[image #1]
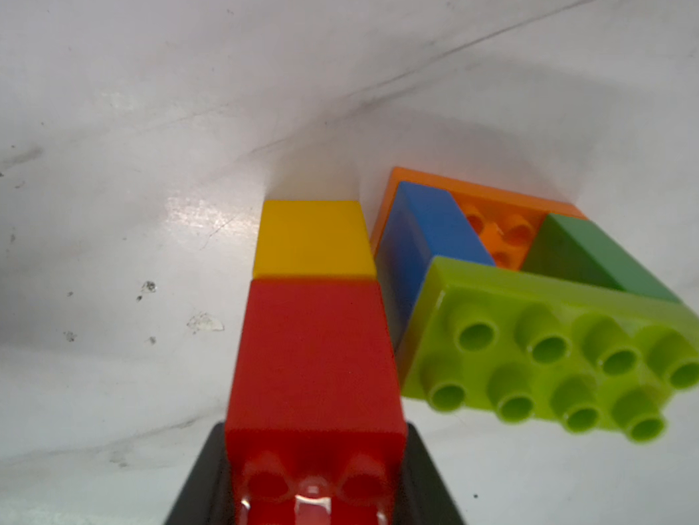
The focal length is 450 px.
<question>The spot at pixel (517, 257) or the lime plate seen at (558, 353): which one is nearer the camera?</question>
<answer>lime plate seen at (558, 353)</answer>
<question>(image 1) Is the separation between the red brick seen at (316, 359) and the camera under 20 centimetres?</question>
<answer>Yes</answer>
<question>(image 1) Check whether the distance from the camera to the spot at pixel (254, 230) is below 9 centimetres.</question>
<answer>No</answer>
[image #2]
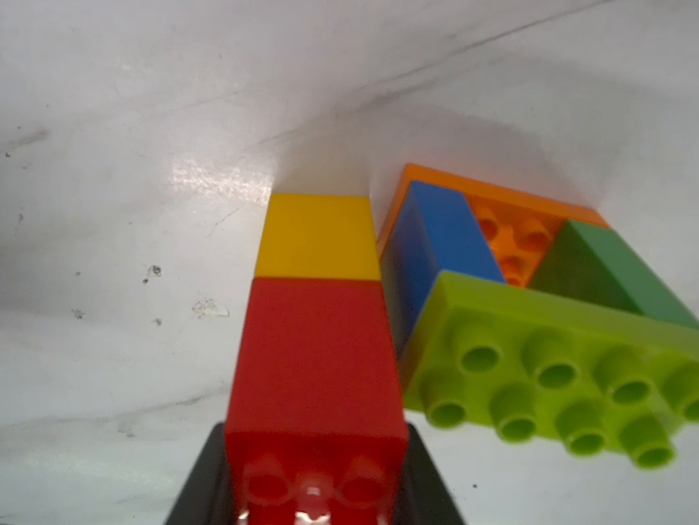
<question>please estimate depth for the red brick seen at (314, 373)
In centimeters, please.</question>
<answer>8.7</answer>
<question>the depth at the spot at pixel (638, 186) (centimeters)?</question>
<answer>14.3</answer>
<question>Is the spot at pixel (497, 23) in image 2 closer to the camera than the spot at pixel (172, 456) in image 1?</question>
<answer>Yes</answer>
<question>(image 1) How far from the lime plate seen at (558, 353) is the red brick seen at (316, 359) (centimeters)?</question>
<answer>5.2</answer>
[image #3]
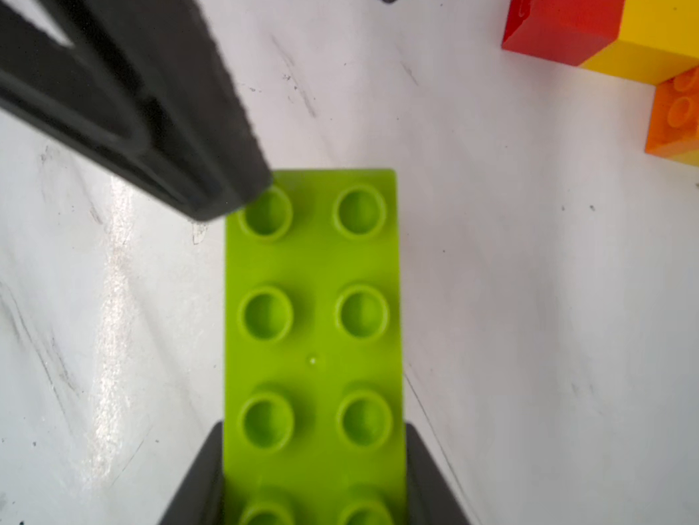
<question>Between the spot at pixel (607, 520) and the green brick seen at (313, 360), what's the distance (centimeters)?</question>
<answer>21.4</answer>
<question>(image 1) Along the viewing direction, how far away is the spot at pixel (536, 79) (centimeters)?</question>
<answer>13.0</answer>
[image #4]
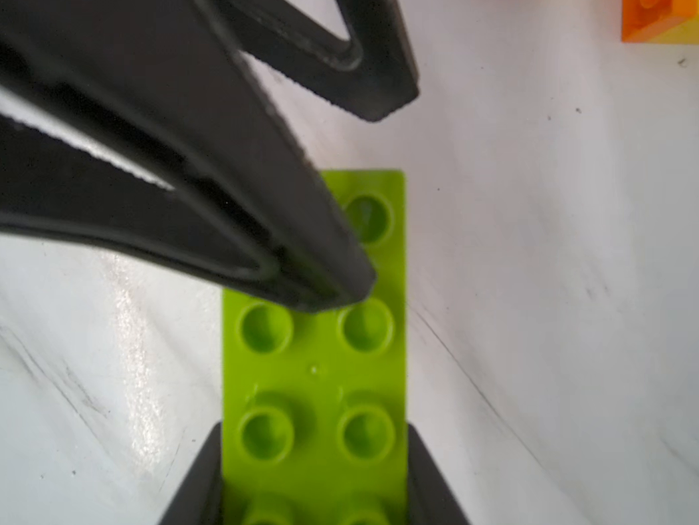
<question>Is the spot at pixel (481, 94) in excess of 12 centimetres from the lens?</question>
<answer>Yes</answer>
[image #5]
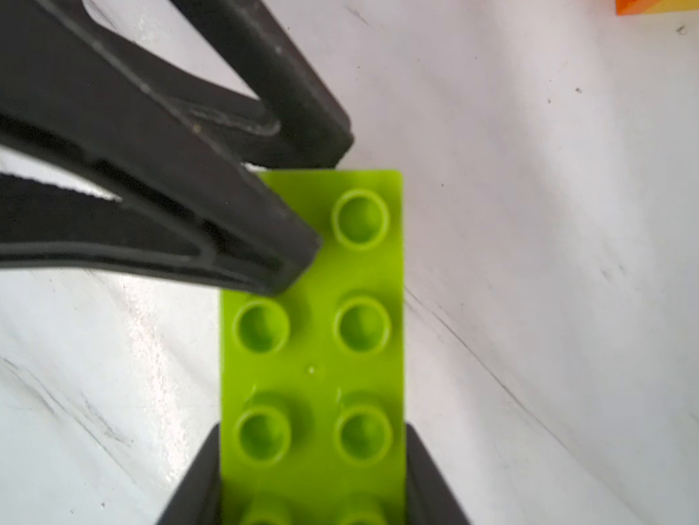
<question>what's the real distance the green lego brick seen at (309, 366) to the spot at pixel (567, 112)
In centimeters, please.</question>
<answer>18.8</answer>
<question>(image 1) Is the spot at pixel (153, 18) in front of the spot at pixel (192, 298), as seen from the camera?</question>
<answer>Yes</answer>
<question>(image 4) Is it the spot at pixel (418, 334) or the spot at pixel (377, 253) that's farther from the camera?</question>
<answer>spot at pixel (418, 334)</answer>
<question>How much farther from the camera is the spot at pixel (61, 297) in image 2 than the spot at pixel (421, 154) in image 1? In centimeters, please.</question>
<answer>2.2</answer>
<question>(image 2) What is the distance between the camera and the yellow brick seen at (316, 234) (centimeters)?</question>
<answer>12.2</answer>
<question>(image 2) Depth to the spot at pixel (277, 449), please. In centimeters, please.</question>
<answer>7.8</answer>
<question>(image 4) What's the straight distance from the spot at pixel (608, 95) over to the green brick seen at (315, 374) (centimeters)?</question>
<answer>20.7</answer>
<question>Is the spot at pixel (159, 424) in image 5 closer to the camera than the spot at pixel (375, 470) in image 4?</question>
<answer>No</answer>
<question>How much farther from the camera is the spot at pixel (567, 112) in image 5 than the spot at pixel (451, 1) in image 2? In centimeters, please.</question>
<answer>9.9</answer>
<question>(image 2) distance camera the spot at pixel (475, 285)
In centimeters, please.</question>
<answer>9.7</answer>
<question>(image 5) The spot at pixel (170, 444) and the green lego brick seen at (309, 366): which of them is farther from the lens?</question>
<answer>spot at pixel (170, 444)</answer>
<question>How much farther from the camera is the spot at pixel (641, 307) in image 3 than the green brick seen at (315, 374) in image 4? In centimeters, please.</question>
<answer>15.1</answer>
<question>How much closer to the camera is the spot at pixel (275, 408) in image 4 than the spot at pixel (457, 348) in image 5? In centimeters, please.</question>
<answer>14.5</answer>
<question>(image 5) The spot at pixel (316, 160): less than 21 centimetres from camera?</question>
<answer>Yes</answer>
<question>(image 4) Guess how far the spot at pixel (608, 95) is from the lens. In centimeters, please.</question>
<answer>21.3</answer>
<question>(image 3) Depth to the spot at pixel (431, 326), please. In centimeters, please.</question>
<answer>22.3</answer>
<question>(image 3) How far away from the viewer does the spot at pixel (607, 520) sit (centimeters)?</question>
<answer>23.0</answer>
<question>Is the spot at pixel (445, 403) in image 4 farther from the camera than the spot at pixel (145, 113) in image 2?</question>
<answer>Yes</answer>
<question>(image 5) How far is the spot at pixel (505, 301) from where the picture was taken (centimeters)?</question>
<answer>21.8</answer>
